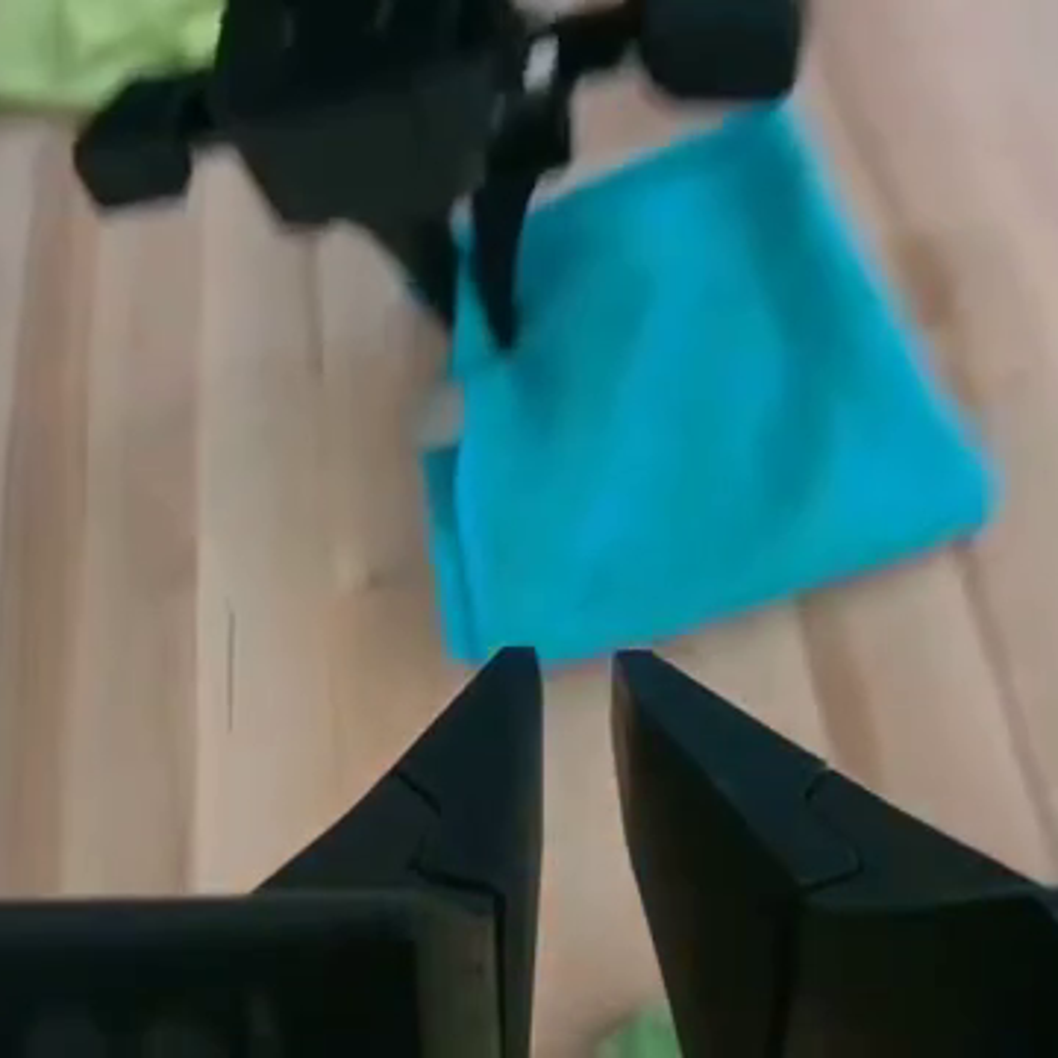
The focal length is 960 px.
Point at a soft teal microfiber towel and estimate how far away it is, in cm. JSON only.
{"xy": [709, 456], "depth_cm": 25.0}
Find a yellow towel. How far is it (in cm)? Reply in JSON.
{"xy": [63, 48], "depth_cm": 40.6}
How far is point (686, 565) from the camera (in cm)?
24.1
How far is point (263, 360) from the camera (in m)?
0.33
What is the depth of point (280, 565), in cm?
29.9
